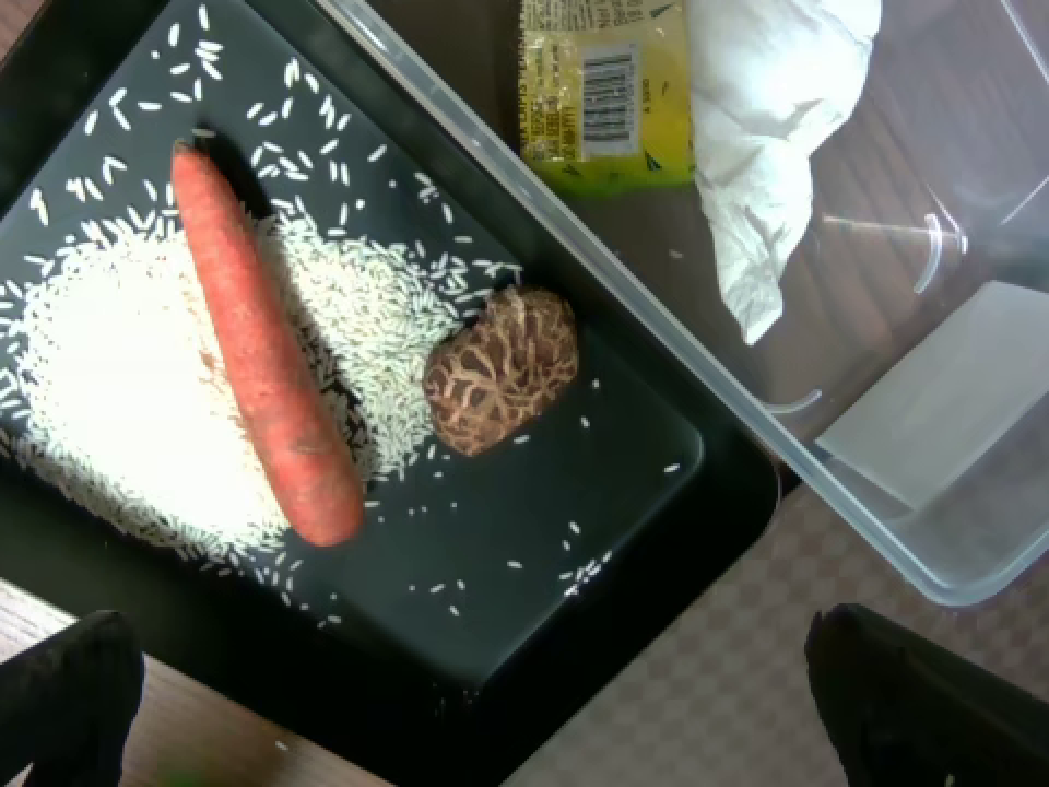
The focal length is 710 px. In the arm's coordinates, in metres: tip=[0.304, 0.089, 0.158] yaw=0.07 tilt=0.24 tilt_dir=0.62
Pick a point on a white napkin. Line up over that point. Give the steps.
White napkin: pixel (781, 51)
Where the gripper would land: (378, 339)
Offset right in the image ≈ 0.126 m
Offset up in the image ≈ 0.092 m
Image right, in the arm's axes = (cos(yaw), sin(yaw)) = (cos(0.07), sin(0.07)) = (0.998, 0.070)
Image up, in the arm's axes = (-sin(yaw), cos(yaw)) = (-0.070, 0.998)
Move = offset right × image right + offset up × image up = 0.126 × (0.998, 0.070) + 0.092 × (-0.070, 0.998) = (0.119, 0.101) m
New position = tip + move = (0.304, 0.089) + (0.119, 0.101) = (0.423, 0.190) m
Distance to move = √(0.119² + 0.101²) = 0.156 m
Lined up to begin with (within 0.02 m)? 0.156 ≥ 0.02, so no
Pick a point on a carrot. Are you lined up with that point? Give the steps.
Carrot: pixel (300, 447)
Where the gripper would land: (378, 339)
Offset right in the image ≈ -0.028 m
Offset up in the image ≈ -0.028 m
Image right, in the arm's axes = (cos(yaw), sin(yaw)) = (cos(0.07), sin(0.07)) = (0.998, 0.070)
Image up, in the arm's axes = (-sin(yaw), cos(yaw)) = (-0.070, 0.998)
Move = offset right × image right + offset up × image up = -0.028 × (0.998, 0.070) + (-0.028) × (-0.070, 0.998) = (-0.026, -0.030) m
New position = tip + move = (0.304, 0.089) + (-0.026, -0.030) = (0.278, 0.059) m
Distance to move = √((-0.026)² + (-0.030)²) = 0.040 m
Lined up (within 0.02 m)? 0.040 ≥ 0.02, so no
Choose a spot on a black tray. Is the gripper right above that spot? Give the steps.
Black tray: pixel (431, 691)
Where the gripper would land: (378, 339)
Offset right in the image ≈ 0.017 m
Offset up in the image ≈ -0.161 m
Image right, in the arm's axes = (cos(yaw), sin(yaw)) = (cos(0.07), sin(0.07)) = (0.998, 0.070)
Image up, in the arm's axes = (-sin(yaw), cos(yaw)) = (-0.070, 0.998)
Move = offset right × image right + offset up × image up = 0.017 × (0.998, 0.070) + (-0.161) × (-0.070, 0.998) = (0.028, -0.159) m
New position = tip + move = (0.304, 0.089) + (0.028, -0.159) = (0.332, -0.070) m
Distance to move = √(0.028² + (-0.159)²) = 0.161 m
Lined up (within 0.02 m)? 0.161 ≥ 0.02, so no
